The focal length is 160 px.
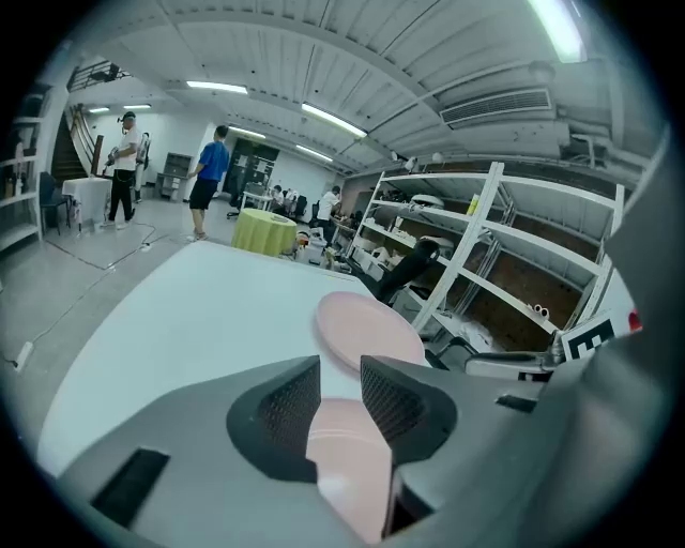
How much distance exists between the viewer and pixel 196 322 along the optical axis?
20.0 centimetres

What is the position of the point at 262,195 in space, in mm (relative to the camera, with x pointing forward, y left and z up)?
(3413, 1879, 1851)

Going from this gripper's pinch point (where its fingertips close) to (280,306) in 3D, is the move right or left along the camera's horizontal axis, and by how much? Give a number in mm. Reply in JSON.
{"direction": "left", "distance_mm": 138}

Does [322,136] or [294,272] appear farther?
[322,136]

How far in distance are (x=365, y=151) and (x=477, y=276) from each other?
14.689ft

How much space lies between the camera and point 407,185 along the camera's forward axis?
229.3 cm

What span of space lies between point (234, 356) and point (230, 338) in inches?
1.37

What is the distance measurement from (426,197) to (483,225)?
84.7cm

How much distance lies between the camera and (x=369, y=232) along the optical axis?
377.0cm

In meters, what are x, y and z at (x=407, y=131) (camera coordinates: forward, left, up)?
(2.246, -1.178, 2.567)

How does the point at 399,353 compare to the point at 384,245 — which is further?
the point at 384,245

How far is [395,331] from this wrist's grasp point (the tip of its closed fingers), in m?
0.322

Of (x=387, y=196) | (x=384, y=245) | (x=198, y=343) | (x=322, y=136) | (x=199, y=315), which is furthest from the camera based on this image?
(x=322, y=136)

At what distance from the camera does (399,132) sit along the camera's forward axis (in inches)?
93.73

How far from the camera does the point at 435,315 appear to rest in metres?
1.264

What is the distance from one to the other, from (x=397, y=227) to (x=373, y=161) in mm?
3608

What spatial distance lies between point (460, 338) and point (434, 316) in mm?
412

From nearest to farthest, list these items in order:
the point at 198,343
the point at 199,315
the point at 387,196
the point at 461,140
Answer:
1. the point at 198,343
2. the point at 199,315
3. the point at 461,140
4. the point at 387,196

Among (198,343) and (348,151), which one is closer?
(198,343)

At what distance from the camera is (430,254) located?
124.2 centimetres

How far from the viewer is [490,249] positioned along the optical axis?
135.6cm

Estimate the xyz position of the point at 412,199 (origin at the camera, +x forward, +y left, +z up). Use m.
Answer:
(1.802, -0.869, 0.906)

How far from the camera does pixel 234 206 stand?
3632mm

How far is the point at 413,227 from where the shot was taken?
2.527 metres

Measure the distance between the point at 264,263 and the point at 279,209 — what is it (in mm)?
5253

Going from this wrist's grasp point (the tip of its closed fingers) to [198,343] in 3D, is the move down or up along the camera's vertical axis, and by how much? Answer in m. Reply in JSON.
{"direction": "down", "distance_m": 0.047}

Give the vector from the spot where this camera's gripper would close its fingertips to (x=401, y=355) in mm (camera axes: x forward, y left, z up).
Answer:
(210, -123, -128)
